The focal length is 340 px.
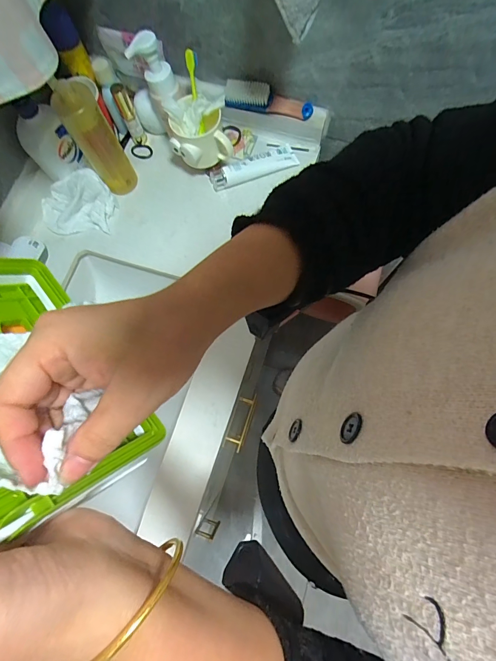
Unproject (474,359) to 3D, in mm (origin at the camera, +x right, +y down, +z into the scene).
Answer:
(108, 14, 163)

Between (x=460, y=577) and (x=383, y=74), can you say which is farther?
(x=383, y=74)

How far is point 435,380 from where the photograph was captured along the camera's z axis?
17.7 centimetres

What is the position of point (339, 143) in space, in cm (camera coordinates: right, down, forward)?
(18.2, -37.4, 68.2)

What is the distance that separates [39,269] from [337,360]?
24.9 centimetres

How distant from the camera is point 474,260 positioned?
18.3 cm

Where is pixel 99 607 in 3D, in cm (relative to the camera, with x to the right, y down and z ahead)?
(-6.0, 11.2, 13.8)

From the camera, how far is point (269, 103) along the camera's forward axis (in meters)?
0.63

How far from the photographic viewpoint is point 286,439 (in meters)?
0.31

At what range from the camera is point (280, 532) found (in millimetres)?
464

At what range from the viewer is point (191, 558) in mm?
1165

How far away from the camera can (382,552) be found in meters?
0.17

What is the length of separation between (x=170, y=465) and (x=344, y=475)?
15.66 inches

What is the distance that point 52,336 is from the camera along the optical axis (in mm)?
153

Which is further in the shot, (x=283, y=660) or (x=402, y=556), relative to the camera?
(x=283, y=660)

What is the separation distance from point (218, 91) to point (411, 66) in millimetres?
347

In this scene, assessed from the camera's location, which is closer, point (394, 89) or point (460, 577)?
point (460, 577)

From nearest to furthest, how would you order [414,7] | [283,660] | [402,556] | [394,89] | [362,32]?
1. [402,556]
2. [283,660]
3. [414,7]
4. [362,32]
5. [394,89]

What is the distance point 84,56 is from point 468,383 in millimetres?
804

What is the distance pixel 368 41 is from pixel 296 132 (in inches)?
7.27

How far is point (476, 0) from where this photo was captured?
1.373 feet

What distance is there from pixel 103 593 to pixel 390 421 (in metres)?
0.16

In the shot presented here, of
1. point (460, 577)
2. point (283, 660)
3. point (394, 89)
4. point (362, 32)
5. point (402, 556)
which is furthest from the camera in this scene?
point (394, 89)
